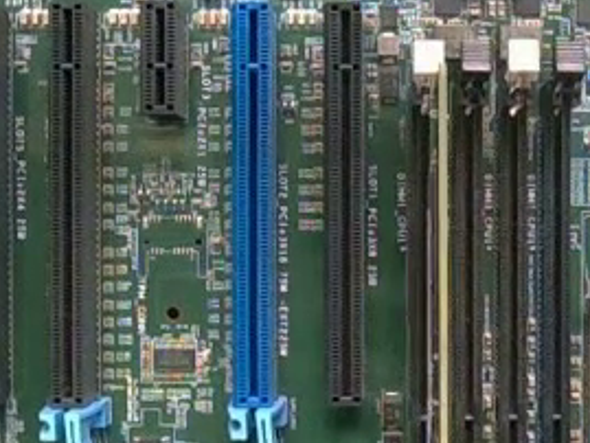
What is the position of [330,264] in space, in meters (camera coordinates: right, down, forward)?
(0.008, 0.010, 0.197)

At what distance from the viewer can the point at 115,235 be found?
0.674 ft

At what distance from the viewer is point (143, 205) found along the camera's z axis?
0.672 feet

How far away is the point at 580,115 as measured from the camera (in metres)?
0.197

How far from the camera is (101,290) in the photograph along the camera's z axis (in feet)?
0.674

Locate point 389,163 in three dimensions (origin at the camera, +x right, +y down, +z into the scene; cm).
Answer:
(2.2, -1.4, 20.1)

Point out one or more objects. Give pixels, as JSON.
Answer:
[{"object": "ram", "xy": [446, 262]}]

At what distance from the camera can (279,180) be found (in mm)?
202

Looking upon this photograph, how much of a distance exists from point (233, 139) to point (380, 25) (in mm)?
43

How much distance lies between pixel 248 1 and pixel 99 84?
0.130 ft

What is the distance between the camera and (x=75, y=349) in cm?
20.1

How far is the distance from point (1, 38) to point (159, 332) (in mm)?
75

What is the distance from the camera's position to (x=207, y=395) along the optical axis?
20.3cm

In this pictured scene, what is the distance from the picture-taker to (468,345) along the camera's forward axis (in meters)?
0.196

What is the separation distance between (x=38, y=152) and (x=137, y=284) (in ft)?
0.124
